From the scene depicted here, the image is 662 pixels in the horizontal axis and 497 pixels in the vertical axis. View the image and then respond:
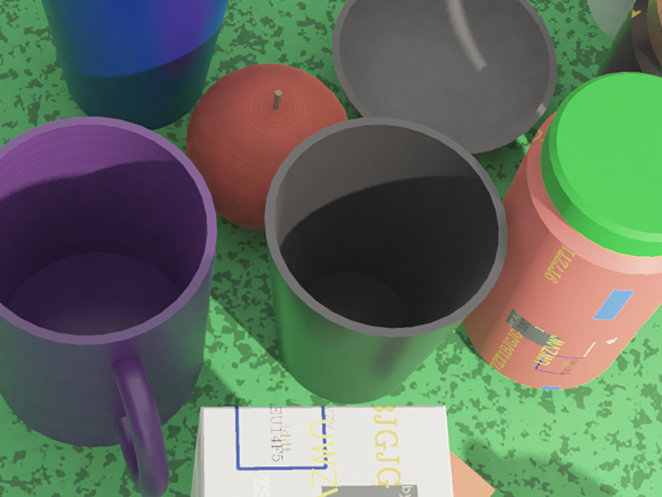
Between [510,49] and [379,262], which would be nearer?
[379,262]

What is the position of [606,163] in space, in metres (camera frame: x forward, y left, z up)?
(0.445, -0.086, 0.027)

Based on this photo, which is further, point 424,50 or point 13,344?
point 424,50

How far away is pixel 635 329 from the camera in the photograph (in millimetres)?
508

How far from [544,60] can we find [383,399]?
0.526ft

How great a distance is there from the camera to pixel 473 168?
0.480 m

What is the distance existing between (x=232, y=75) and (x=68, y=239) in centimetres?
8.8

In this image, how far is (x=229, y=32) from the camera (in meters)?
0.609

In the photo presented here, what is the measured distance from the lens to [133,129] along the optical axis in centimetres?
46.6

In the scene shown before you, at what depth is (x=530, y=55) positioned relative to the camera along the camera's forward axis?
0.601 meters

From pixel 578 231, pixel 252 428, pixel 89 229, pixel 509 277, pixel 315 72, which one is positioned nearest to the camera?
pixel 252 428

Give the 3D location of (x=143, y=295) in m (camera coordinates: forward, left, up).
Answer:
(0.547, 0.072, -0.018)

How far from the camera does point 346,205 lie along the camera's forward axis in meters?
0.521

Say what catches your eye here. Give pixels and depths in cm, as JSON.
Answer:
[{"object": "bowl", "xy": [448, 65], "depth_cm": 61.0}, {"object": "mug", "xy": [99, 271], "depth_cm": 54.9}]

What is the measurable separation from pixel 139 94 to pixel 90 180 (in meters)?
0.062

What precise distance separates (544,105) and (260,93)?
124 millimetres

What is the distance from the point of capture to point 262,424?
1.236 ft

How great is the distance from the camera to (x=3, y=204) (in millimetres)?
480
